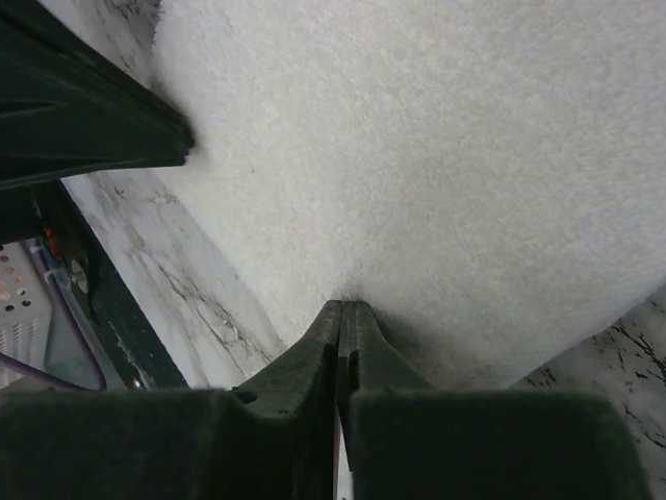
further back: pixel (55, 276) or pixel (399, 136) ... Pixel (55, 276)
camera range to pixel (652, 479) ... 99 mm
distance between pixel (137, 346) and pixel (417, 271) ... 308 mm
